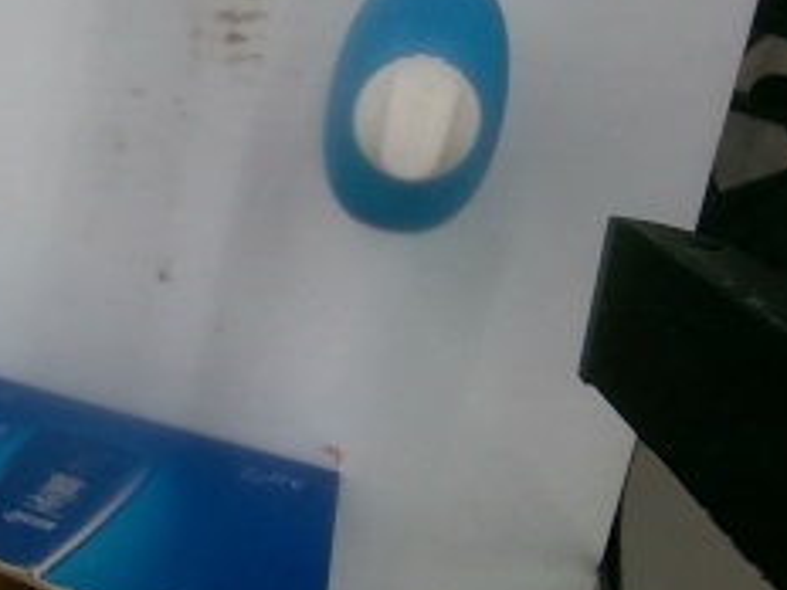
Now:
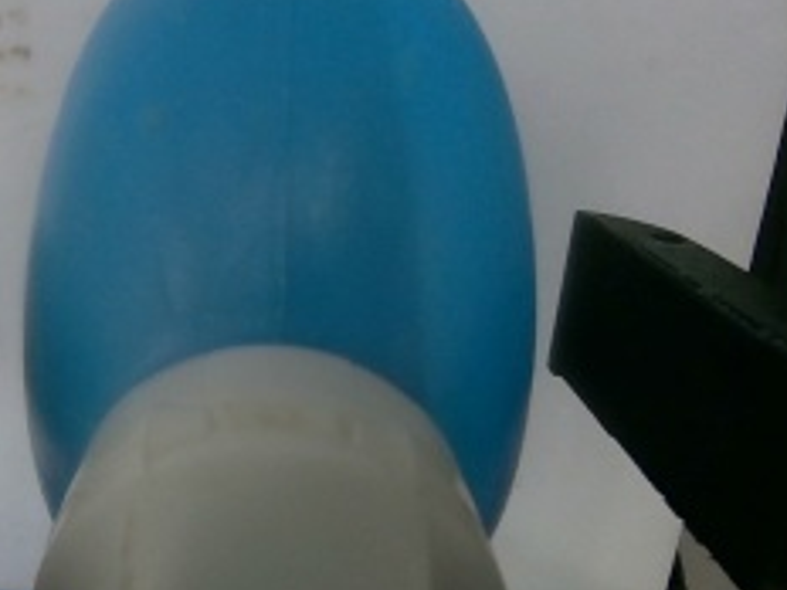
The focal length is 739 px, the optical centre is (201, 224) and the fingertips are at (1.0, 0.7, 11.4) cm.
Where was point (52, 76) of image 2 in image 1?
[272, 73]
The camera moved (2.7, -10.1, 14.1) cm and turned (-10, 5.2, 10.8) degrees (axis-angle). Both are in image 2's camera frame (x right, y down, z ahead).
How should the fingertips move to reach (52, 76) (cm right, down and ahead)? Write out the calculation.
Match in image 1: (272, 73)
Lens distortion: small
Corrected for the turn = (272, 73) rotated by (10, -5.2, -10.8) degrees = (163, -71)
Shift in y = -71 - 76 = -147 px
Pixels from centre = -71 - 224 = -295 px
Depth = (focal length · move down - pixels from centre · move ahead) / shift = (739 · (-10.1) - (-295) · 14.1) / (-147) = (-7463.9 - (-4159.5)) / (-147) = -3304.4 / (-147) = 22.5 cm
Right of the camera = (x - centre x) · depth / focal length = (52 - 201) · 22.5 / 739 = -4.5 cm
Down from the camera = (y - centre y) · depth / focal length = (76 - 224) · 22.5 / 739 = -4.5 cm
Offset = (right, down, depth) - fingertips = (-4.5, -4.5, 22.5) - (1.0, 0.7, 11.4) = (-5.5, -5.2, 11.1) cm
Would the fingertips close on that exact spot? no
